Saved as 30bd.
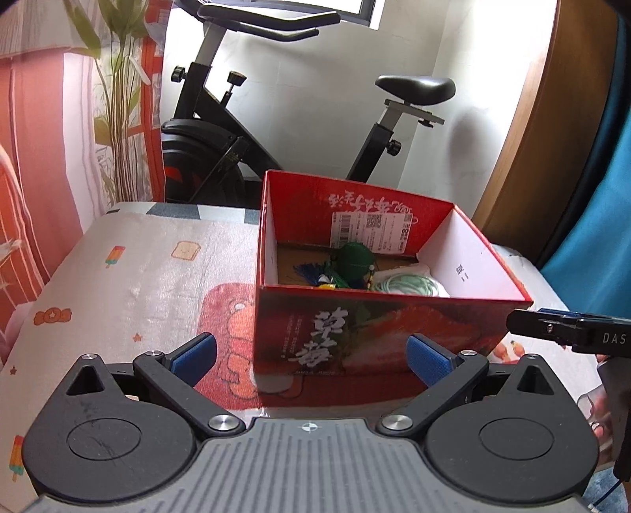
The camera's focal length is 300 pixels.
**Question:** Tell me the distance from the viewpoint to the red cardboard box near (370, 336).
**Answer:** 0.255 m

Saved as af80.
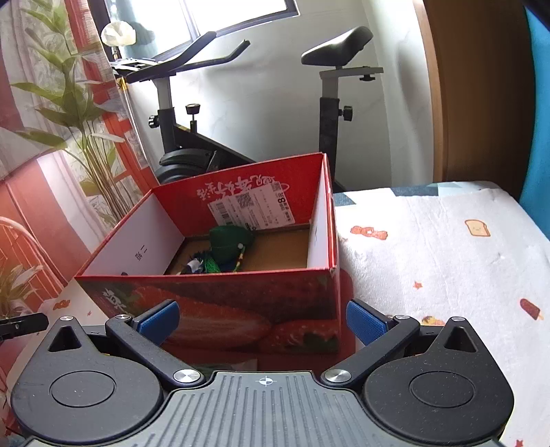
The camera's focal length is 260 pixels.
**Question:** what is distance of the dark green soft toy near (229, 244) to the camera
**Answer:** 0.375 m

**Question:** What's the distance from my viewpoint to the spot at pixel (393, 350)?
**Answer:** 0.072 m

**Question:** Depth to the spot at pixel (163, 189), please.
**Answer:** 0.412 m

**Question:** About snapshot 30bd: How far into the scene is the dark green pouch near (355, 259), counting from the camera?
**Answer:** 0.395 m

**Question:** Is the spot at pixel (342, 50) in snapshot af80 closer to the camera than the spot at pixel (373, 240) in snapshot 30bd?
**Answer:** no

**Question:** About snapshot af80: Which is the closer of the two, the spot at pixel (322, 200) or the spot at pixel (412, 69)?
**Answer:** the spot at pixel (322, 200)

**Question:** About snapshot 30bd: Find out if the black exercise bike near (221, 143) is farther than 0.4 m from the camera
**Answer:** yes

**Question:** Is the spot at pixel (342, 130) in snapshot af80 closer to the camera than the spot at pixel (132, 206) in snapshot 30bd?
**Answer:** no

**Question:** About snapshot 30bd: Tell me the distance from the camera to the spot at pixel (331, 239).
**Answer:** 0.444 m

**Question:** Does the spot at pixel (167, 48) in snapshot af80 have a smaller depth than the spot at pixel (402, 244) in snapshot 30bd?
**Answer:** no

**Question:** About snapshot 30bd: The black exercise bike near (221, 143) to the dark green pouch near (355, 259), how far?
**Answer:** 0.598 m

